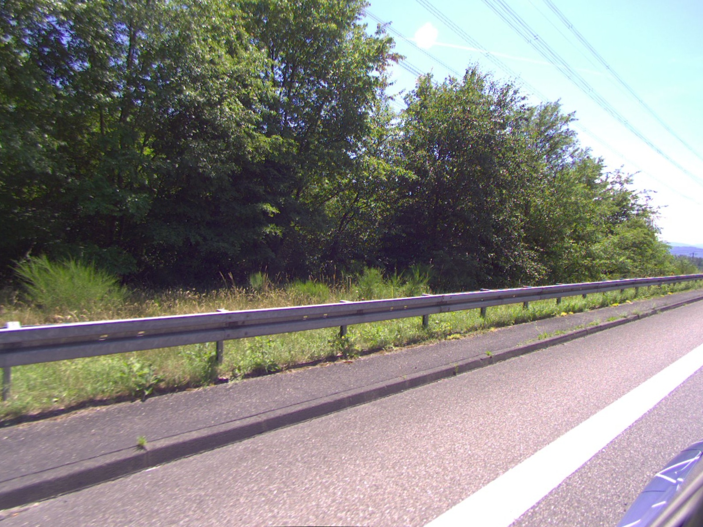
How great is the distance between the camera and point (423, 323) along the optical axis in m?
7.80

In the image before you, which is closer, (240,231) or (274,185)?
(240,231)

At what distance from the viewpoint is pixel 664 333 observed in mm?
9444

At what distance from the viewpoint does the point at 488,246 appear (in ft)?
58.4

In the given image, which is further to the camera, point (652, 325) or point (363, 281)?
point (363, 281)

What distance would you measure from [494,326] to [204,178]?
27.2 ft

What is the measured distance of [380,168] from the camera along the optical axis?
46.1 feet

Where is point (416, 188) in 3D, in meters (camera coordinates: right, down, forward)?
(2.53, -2.85, 17.44)

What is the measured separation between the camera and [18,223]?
970 cm

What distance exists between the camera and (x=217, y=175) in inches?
425

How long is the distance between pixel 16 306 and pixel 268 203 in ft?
20.6

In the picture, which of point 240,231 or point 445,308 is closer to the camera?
point 445,308

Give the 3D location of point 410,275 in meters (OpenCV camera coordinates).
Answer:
(1.98, 0.38, 14.99)

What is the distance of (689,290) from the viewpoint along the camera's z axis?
21257 millimetres

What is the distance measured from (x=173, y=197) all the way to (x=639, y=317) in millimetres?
13408

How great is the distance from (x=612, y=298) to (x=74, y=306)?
46.9 feet

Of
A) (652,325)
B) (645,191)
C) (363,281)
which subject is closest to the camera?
(652,325)

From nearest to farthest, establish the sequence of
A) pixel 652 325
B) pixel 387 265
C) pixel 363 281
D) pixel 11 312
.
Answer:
pixel 11 312 < pixel 652 325 < pixel 363 281 < pixel 387 265

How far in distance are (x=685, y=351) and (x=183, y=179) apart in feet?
36.5

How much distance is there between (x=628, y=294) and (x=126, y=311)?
597 inches

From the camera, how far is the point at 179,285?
1129 centimetres

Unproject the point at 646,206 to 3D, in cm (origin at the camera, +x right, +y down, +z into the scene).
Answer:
(2380, -445, 3715)

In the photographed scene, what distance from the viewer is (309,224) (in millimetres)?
13683
